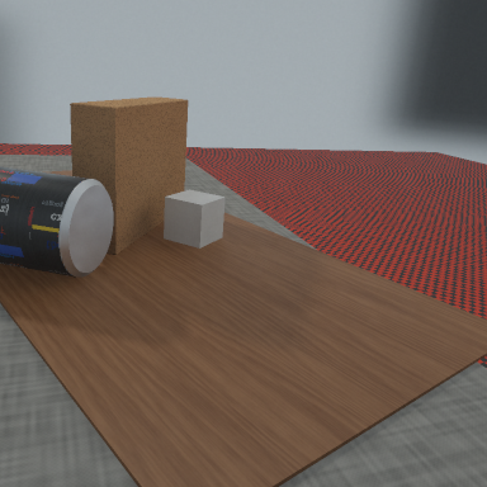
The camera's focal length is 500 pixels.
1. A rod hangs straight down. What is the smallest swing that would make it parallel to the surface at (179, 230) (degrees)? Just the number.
0
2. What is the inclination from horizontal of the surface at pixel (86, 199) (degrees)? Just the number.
89
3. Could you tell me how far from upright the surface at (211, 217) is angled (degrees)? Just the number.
0
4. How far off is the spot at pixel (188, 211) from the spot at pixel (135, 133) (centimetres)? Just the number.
8.2
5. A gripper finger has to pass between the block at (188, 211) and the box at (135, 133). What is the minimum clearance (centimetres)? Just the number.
2.0
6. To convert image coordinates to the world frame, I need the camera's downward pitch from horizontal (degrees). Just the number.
19
